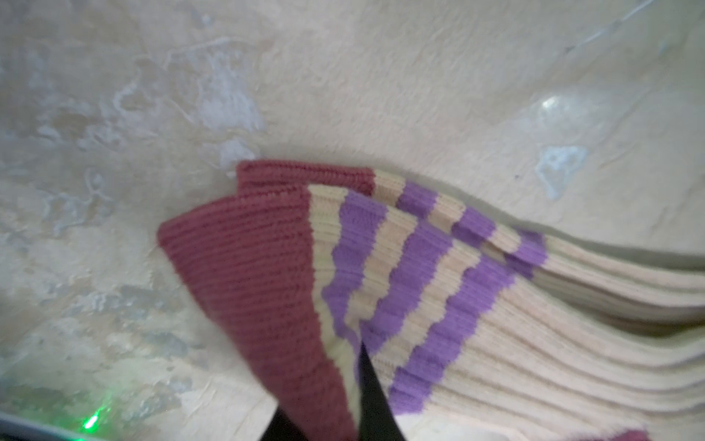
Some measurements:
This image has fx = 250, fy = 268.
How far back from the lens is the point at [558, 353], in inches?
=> 3.7in.
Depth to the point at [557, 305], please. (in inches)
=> 3.5in.
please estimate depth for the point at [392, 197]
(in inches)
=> 3.1in.
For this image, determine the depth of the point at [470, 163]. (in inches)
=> 3.2in.
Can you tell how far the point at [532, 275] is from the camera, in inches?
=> 3.5in.
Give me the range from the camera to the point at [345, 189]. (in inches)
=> 3.0in.
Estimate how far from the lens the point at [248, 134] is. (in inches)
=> 3.0in.
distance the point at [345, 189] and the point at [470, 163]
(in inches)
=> 1.7in.
